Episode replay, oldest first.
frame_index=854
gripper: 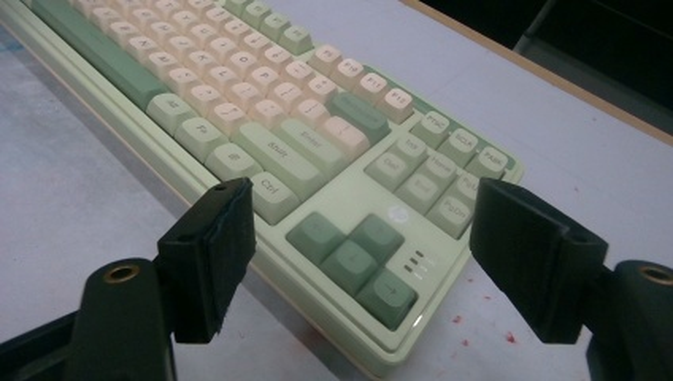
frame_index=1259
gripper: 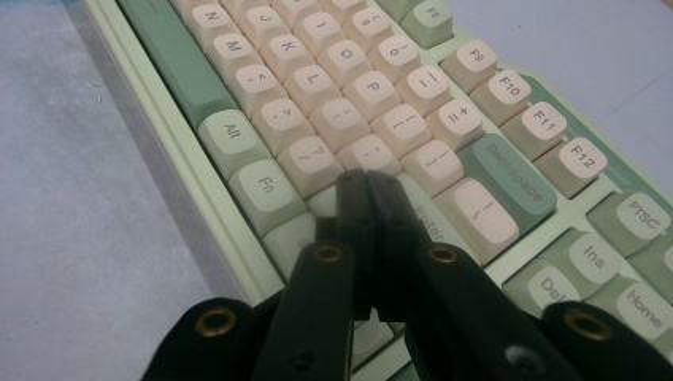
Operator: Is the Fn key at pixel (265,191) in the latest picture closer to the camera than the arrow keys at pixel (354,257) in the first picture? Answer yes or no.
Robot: Yes
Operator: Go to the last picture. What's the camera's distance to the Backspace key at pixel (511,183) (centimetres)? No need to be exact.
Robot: 12
